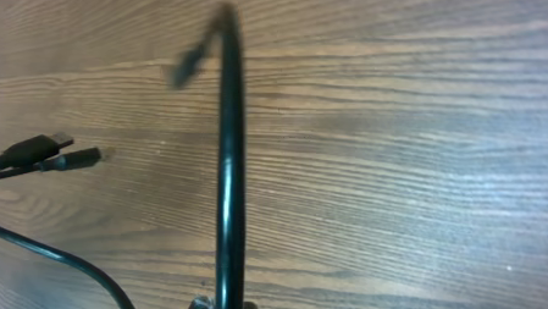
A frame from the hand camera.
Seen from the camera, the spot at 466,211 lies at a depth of 24.4 centimeters.
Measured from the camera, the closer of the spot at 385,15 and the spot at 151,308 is the spot at 385,15.
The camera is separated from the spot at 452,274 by 24.1 centimeters.
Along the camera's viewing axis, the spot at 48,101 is 48.6 centimeters out.
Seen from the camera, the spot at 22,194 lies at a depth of 48.0 centimeters.
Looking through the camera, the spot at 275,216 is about 30.2 centimeters away.
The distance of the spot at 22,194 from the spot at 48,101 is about 12.5 centimeters.
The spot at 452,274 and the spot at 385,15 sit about 17.7 centimeters from each other.
